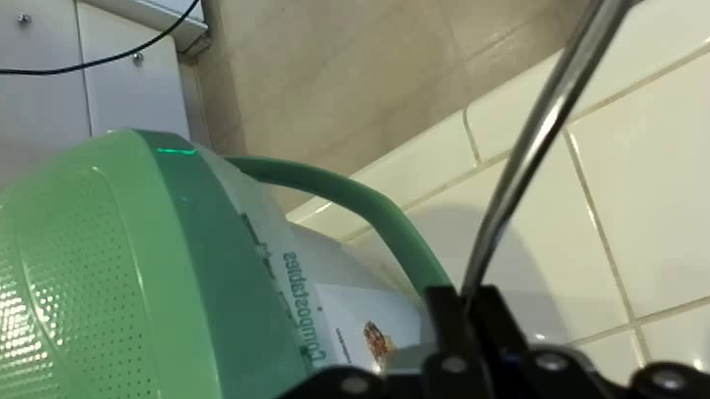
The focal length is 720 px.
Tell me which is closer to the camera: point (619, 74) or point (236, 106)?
point (619, 74)

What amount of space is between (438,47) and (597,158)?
4.352 feet

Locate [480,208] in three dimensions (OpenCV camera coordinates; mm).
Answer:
(68, 5, 391)

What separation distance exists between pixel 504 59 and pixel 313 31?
1.994 feet

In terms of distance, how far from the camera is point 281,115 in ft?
6.467

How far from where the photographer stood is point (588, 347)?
0.343 m

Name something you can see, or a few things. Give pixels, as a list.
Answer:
- green lid [49, 331]
- silver spoon [538, 136]
- green handle [353, 192]

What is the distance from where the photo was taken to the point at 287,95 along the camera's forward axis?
196.2cm

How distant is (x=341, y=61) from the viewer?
6.035 ft

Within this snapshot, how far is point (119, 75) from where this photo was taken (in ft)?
6.349

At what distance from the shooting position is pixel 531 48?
1480 mm

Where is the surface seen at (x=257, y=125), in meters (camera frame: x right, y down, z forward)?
(-0.278, -0.208, 2.038)

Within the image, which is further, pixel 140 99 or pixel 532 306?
pixel 140 99

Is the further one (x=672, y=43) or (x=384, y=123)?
(x=384, y=123)

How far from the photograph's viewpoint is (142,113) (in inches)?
76.58

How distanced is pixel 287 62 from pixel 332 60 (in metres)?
0.173

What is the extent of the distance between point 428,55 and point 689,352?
54.98 inches

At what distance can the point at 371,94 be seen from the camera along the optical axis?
69.24 inches
